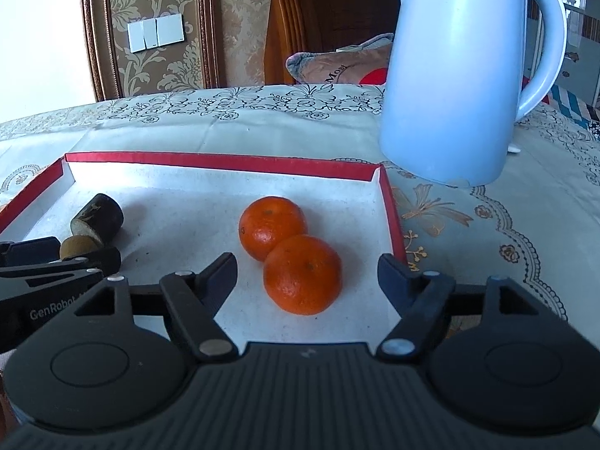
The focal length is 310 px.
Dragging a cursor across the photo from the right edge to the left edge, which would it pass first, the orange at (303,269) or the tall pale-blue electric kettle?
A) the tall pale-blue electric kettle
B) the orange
A
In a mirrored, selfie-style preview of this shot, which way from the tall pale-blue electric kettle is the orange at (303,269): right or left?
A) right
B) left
A
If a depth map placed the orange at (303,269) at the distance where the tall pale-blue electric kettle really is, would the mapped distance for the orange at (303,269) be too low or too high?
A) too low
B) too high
B
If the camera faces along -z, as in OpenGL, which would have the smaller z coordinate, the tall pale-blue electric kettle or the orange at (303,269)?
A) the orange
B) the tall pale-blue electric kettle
B
